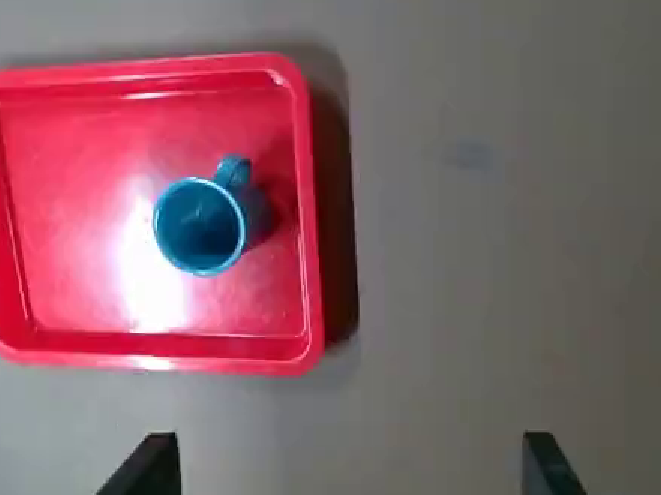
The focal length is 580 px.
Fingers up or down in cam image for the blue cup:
up
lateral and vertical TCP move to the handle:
left 10.9 cm / up 6.6 cm
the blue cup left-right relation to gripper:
left
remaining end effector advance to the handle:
29.3 cm
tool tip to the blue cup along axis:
34.1 cm
